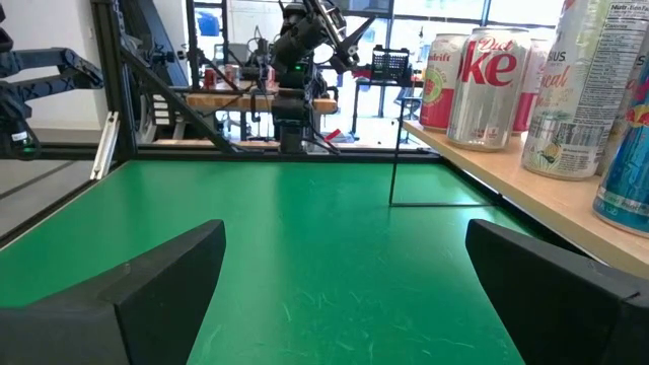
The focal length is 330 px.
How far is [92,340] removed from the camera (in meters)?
0.05

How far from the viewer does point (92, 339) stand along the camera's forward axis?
0.05 m

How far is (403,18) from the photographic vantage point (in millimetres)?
4261

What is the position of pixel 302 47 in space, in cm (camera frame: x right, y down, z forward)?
(-3.7, -26.9, 65.5)

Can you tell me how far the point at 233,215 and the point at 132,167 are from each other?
1.324 feet

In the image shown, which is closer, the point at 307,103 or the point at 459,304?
the point at 459,304

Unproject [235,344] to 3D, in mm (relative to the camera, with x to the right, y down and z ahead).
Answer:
(-82, 157, 316)

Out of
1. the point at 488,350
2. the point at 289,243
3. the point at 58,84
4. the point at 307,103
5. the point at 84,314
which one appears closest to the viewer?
the point at 84,314

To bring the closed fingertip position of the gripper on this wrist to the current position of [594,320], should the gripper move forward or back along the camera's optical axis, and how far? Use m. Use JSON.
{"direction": "back", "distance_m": 0.046}

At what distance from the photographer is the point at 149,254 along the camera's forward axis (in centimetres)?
7.8

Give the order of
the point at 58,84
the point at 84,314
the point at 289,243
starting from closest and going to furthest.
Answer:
the point at 84,314
the point at 289,243
the point at 58,84

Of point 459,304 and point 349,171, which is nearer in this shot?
point 459,304

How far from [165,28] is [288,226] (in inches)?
157.85

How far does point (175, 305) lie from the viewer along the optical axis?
77 millimetres

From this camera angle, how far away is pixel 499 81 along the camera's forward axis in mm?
354

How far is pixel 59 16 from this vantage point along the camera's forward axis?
10.605 ft

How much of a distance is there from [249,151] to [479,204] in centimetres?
56.1

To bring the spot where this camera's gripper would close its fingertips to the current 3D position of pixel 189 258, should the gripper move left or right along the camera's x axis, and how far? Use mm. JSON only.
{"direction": "left", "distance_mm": 44}

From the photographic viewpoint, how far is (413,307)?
0.37 metres

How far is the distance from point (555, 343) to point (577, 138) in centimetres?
28.6

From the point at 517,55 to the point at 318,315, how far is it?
350 mm

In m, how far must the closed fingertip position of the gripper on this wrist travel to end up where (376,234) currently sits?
0.43

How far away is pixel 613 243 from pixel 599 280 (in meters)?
0.17

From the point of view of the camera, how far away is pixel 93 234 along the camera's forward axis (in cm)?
51.5

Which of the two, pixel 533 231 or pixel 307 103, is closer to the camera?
pixel 533 231

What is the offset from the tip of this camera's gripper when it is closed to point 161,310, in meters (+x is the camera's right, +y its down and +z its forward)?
(-0.045, 0.010, -0.038)

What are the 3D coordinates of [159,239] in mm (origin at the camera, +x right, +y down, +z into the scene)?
(-248, 89, 502)
